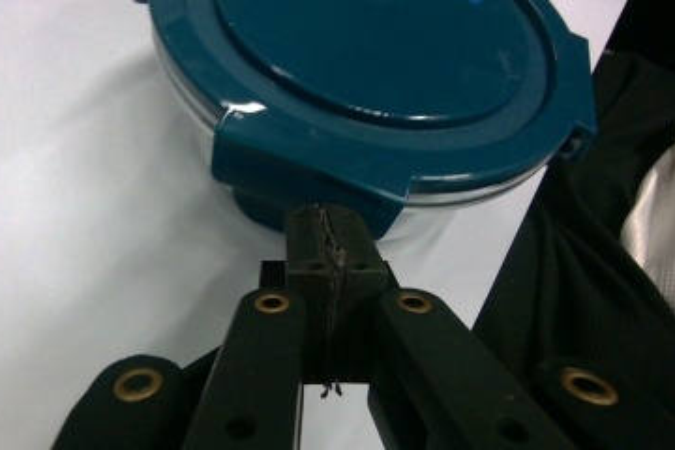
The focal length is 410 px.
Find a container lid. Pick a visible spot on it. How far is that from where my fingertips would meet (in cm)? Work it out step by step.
Where the fingertips would meet: pixel (316, 252), depth ≈ 11.4 cm
Container lid: pixel (390, 85), depth ≈ 11.6 cm
Ahead = object depth - fingertip depth = 11.6 - 11.4 = 0.2 cm
Right of the fingertips ≈ 2.2 cm
Down from the fingertips ≈ -4.7 cm
Total distance = sqrt(ahead^2 + right^2 + down^2) = sqrt(0.2^2 + 2.2^2 + (-4.7)^2) = 5.2 cm
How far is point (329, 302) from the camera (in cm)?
7.5
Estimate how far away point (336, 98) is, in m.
0.109
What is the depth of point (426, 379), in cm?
5.3
